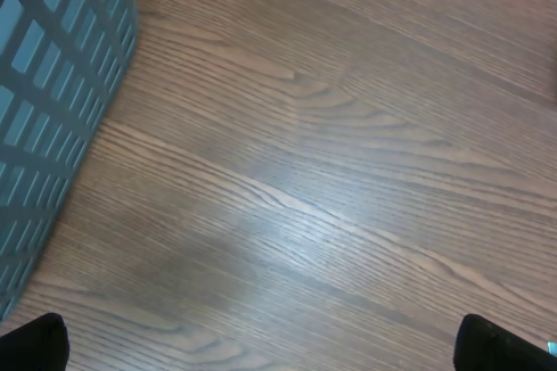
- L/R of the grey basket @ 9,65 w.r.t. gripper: left
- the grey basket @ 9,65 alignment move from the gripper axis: 11.9 centimeters to the left and 5.5 centimeters up
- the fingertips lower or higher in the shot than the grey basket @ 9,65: lower
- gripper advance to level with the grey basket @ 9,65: 11.8 centimeters
